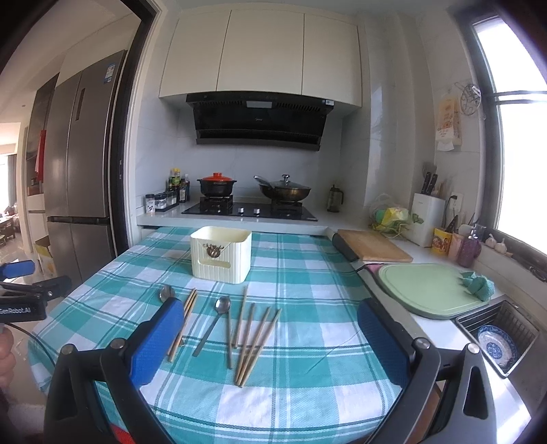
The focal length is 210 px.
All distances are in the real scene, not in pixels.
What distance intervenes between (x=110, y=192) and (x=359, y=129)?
1.51m

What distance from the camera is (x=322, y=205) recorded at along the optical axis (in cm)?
160.1

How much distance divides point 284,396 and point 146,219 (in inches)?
42.85

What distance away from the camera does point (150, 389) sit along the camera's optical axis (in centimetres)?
22.5

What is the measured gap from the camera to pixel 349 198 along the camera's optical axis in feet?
4.30

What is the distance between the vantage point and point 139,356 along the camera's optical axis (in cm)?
6.2

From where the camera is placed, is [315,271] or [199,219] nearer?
[315,271]

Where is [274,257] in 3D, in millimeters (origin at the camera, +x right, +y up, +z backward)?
(16, -79, -789)

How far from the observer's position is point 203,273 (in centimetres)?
58.7

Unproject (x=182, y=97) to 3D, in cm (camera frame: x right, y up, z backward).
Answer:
(-55.4, 88.3, -104.2)

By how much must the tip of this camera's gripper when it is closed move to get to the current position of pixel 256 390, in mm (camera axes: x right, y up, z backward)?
(-22, -207, -136)

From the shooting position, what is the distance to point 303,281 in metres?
0.63

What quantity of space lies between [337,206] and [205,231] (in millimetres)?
1089

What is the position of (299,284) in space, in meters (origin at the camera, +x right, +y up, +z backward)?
(0.088, -0.144, -0.607)

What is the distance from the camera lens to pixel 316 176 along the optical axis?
1.54m

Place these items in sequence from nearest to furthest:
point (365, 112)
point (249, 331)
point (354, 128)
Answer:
point (249, 331)
point (365, 112)
point (354, 128)

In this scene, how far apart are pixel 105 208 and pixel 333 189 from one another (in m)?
1.50

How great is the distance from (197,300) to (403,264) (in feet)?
2.08

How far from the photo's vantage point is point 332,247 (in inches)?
36.64

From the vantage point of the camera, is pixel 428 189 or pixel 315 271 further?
pixel 428 189

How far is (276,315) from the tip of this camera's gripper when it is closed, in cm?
36.5

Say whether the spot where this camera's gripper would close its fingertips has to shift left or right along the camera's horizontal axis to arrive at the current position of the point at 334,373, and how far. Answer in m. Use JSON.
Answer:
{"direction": "right", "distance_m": 0.113}

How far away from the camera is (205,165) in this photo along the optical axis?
1.50 metres

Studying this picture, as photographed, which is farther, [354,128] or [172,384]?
[354,128]

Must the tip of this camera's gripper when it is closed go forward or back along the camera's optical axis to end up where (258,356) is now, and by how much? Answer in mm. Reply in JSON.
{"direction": "forward", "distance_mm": 210}

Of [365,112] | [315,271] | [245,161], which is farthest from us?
[245,161]

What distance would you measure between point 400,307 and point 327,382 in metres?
0.24
